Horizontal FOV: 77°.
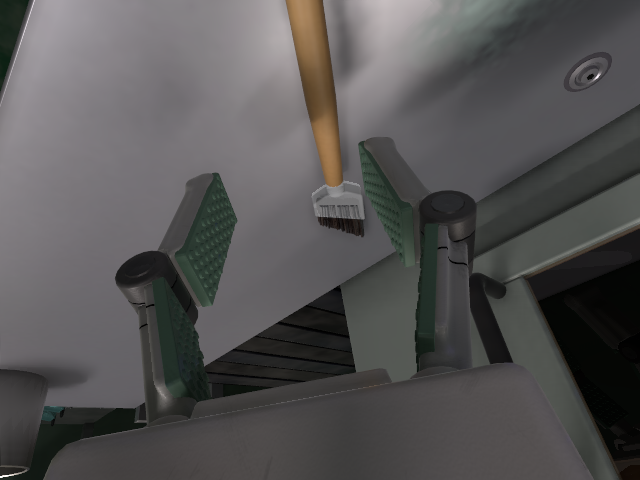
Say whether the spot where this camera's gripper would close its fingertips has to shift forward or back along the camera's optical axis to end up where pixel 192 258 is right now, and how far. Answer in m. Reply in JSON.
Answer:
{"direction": "back", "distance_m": 0.033}

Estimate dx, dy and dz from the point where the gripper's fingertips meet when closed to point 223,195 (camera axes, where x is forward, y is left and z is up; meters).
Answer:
(0.002, 0.029, 0.000)

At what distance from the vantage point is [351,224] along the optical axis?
0.26 meters

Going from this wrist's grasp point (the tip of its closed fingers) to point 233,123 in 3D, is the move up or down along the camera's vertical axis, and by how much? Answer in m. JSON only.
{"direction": "up", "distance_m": 0.037}

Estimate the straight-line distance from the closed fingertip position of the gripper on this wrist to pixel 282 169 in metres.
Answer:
0.06

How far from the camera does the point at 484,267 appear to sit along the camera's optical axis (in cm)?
24.1

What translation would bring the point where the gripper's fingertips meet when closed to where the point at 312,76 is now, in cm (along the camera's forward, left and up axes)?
(0.0, -0.7, 4.7)

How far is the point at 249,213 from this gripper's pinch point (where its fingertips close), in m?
0.09

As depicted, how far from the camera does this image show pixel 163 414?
3.42 inches

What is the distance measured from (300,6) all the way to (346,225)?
0.14 metres

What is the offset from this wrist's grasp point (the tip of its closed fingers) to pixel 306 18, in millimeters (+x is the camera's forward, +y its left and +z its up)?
(-20, -5, 59)

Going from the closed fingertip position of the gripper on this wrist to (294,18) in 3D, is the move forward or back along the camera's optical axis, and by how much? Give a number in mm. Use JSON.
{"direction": "back", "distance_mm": 18}

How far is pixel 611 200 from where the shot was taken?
0.661 feet

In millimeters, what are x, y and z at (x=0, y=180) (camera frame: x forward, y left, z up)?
(196, 157, 29)

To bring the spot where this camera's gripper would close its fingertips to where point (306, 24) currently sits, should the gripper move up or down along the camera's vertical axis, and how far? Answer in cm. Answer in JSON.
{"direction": "up", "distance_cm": 5.7}

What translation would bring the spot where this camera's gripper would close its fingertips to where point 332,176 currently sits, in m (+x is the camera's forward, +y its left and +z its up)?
(0.054, -0.016, 0.016)

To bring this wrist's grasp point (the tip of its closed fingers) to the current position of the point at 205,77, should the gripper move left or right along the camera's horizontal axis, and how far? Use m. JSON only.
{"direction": "left", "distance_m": 0.038}

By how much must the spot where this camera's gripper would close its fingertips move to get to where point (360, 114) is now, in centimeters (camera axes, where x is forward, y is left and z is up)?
(3.6, -2.9, 4.3)
